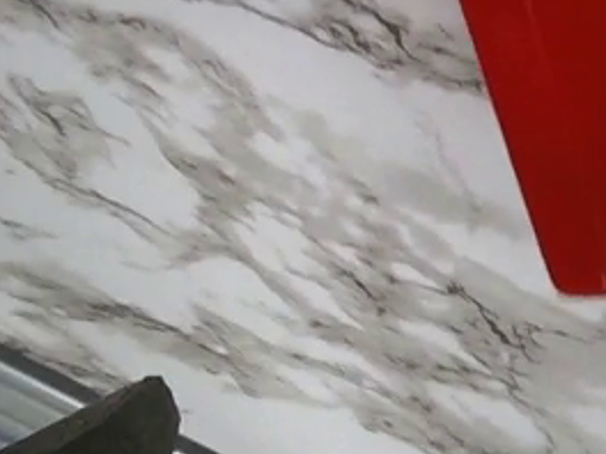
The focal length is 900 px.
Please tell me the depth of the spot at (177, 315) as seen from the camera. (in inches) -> Maybe 13 in.
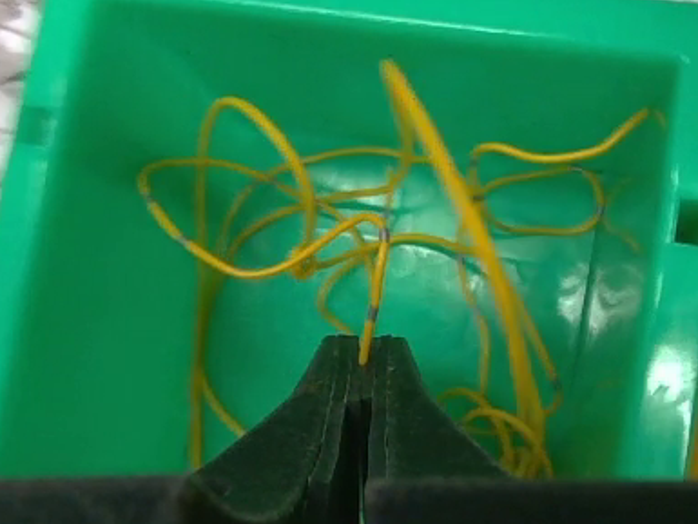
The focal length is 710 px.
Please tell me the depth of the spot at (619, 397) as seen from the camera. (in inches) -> Maybe 4 in.
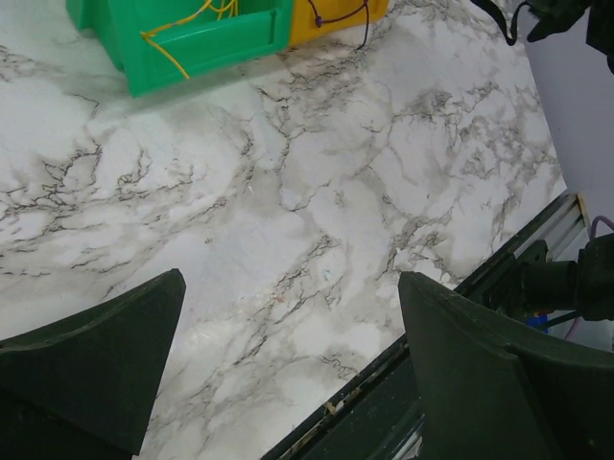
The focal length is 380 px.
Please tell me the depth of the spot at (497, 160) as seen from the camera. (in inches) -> Maybe 21 in.
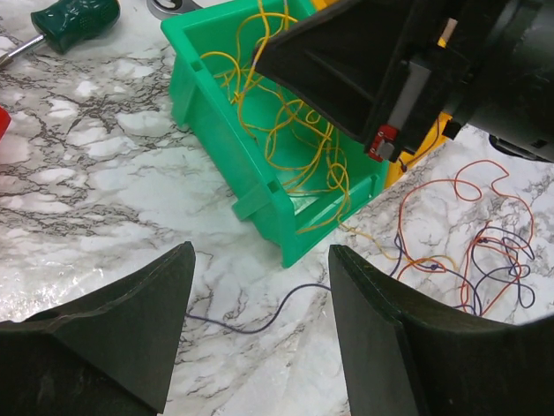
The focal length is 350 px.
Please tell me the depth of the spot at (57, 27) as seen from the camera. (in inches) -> Maybe 9 in.
